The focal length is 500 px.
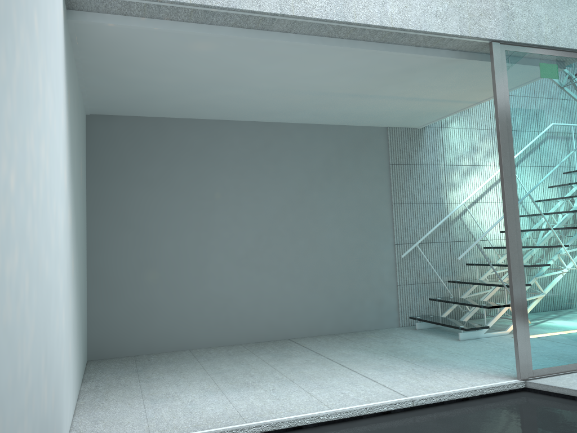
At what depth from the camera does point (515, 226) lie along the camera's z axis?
3010 millimetres

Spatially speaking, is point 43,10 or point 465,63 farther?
point 465,63

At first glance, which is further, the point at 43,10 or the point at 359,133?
the point at 359,133

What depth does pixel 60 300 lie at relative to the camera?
6.77 feet

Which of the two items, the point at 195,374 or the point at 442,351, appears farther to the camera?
the point at 442,351

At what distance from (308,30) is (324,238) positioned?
7.68 ft

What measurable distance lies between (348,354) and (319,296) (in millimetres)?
943

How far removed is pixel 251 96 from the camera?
3861 mm

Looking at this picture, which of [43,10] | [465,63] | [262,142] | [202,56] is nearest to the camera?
[43,10]

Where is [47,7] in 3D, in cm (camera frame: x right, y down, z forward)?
(-83, -66, 172)

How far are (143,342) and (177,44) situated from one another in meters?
2.49

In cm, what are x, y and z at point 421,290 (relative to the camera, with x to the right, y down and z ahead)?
(134, 91, 501)

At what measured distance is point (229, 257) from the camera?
14.5ft

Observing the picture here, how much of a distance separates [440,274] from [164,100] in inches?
126

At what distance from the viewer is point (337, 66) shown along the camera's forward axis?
330cm

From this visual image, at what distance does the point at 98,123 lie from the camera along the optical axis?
4177 millimetres

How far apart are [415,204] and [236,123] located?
1990mm

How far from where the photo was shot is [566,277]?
310 cm

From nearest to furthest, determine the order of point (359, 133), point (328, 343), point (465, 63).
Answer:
1. point (465, 63)
2. point (328, 343)
3. point (359, 133)

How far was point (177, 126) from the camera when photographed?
439 cm

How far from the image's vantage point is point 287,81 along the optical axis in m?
3.55

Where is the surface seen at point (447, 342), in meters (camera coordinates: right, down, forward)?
(1.29, 1.17, 4.07)

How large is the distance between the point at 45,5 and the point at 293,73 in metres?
1.93
